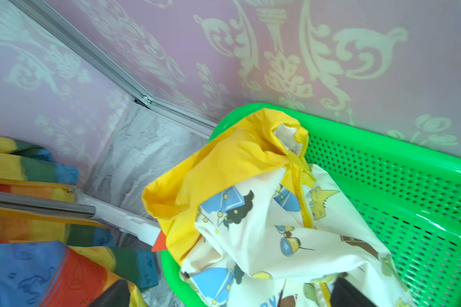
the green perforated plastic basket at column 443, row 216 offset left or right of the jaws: Right: 0.253 m.
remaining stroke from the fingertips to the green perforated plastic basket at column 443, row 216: 0.136 m.
